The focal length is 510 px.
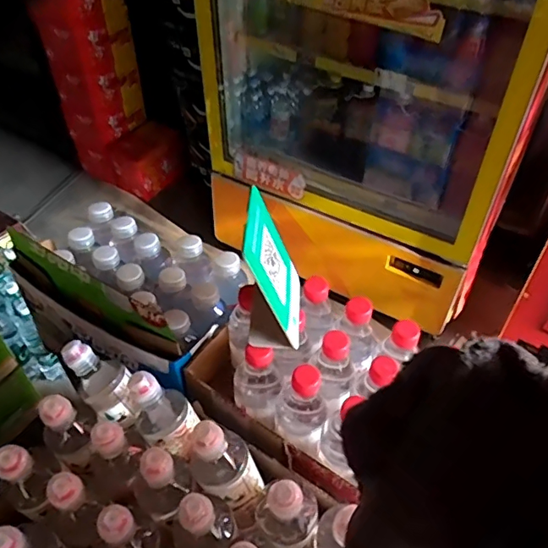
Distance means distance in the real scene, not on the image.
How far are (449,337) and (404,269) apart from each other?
13.89 inches

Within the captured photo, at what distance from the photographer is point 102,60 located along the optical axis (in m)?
2.107

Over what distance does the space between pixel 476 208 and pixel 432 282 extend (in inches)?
11.66

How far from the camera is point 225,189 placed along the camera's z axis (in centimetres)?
184.3

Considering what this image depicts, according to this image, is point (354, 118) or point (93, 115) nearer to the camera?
point (354, 118)

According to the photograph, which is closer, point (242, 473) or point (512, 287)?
point (242, 473)

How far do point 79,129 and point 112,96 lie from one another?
241 mm

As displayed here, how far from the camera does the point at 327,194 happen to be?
1621 millimetres

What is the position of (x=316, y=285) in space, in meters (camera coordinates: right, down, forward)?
(0.054, 0.014, 0.641)

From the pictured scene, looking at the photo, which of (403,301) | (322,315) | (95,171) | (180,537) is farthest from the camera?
(95,171)

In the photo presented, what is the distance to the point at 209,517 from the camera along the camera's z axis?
19.17 inches

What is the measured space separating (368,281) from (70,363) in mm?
1251

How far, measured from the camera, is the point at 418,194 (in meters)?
2.272

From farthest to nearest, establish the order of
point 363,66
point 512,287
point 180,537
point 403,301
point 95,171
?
point 95,171, point 512,287, point 403,301, point 363,66, point 180,537

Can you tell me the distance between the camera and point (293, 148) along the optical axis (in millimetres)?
1786

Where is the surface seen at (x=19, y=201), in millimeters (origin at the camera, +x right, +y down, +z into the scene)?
(-1223, -347, 2450)

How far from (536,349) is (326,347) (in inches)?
42.64

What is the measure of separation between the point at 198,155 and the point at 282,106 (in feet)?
2.277

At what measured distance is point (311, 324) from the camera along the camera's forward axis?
68.6 centimetres

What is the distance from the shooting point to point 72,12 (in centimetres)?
191.2

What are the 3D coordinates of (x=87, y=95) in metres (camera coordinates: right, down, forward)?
(-0.778, -0.743, 2.133)

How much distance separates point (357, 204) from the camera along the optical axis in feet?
5.179

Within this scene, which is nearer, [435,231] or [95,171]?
[435,231]
